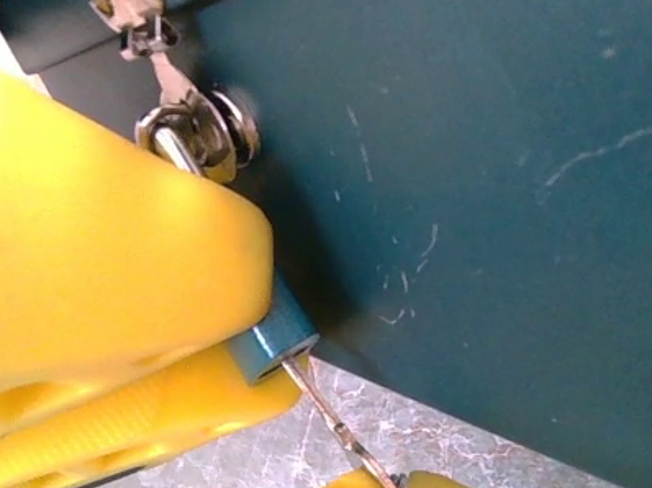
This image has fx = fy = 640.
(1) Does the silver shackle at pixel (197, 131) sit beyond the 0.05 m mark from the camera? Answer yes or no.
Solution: Yes
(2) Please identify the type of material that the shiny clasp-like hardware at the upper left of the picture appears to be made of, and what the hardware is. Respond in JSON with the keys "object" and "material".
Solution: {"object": "latch or clasp hardware with rings", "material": "metal"}
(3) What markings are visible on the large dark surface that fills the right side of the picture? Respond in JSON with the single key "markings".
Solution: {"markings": "pale scratches and scuff marks"}
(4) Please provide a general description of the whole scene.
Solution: Yellow gripper fingers at the left hold a small teal block, from whose end a thin metal piece extends toward the bottom of the picture. Shiny metal hardware is visible at the upper left, beside a large dark teal surface that occupies much of the view. A grey surface with a marbled pattern lies beneath.
